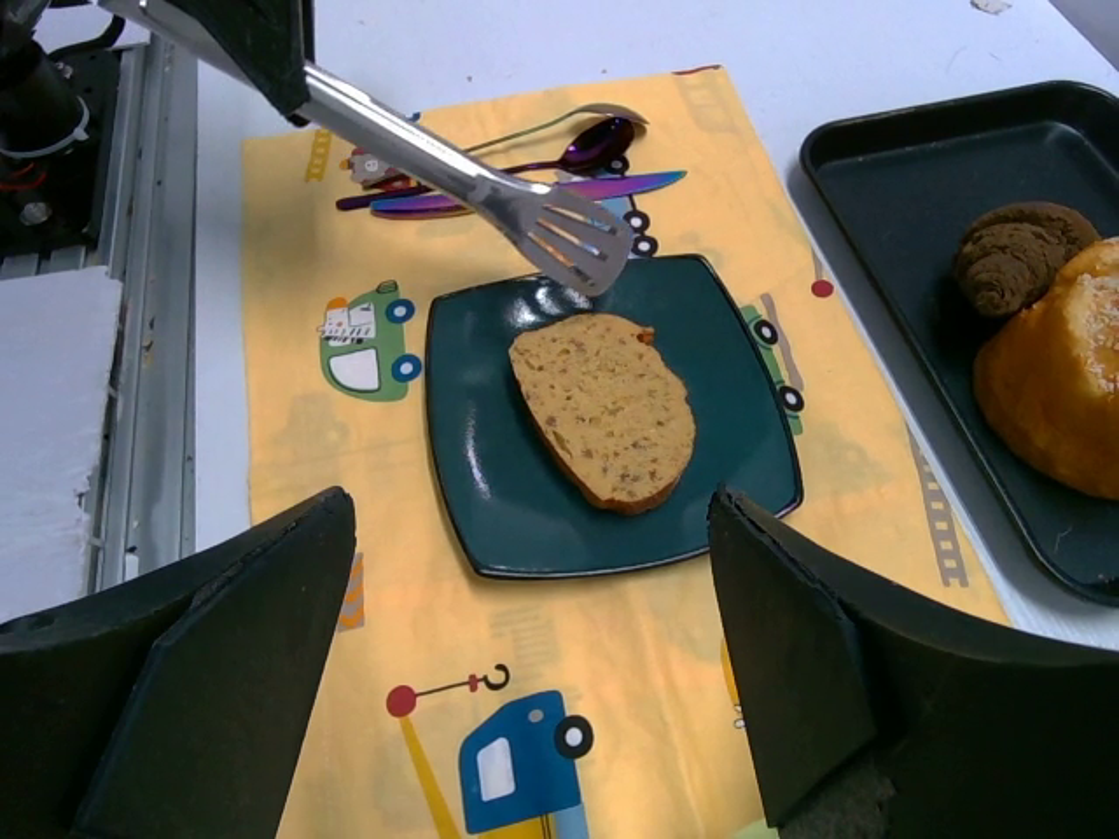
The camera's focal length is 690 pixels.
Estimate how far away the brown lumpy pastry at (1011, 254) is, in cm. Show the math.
True size ≈ 7.2 cm
Edge pixels: (967, 298), (1060, 206)
Size in pixels = √((1060 - 967)² + (298 - 206)²) = 131 px
Depth = focal length × true size / size in pixels = 690 × 7.2 / 131 = 37.9 cm
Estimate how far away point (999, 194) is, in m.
0.464
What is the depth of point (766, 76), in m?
0.525
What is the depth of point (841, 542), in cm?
34.9
